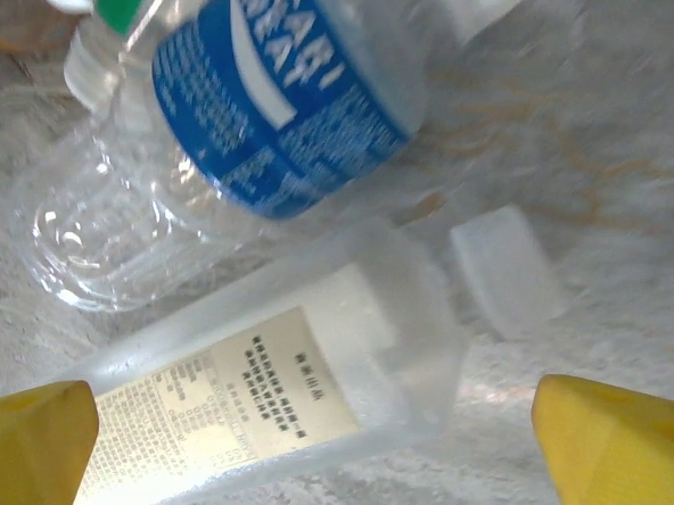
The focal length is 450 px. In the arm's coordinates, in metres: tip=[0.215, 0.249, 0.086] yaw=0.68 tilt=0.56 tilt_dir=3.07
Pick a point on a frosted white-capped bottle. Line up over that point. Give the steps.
Frosted white-capped bottle: at (318, 363)
Where the gripper would land: (339, 377)
Offset right in the picture ≈ -0.006 m
Offset up in the picture ≈ 0.002 m
Picture right, in the arm's axes = (cos(yaw), sin(yaw)) = (cos(0.68), sin(0.68)) = (0.778, 0.629)
Picture up, in the arm's axes = (-sin(yaw), cos(yaw)) = (-0.629, 0.778)
Move = offset right × picture right + offset up × picture up = -0.006 × (0.778, 0.629) + 0.002 × (-0.629, 0.778) = (-0.006, -0.002) m
Goal = tip + move = (0.215, 0.249) + (-0.006, -0.002) = (0.209, 0.247) m
Distance to move = √((-0.006)² + (-0.002)²) = 0.006 m
Lined up already (within 0.02 m)? 0.006 < 0.02, so yes
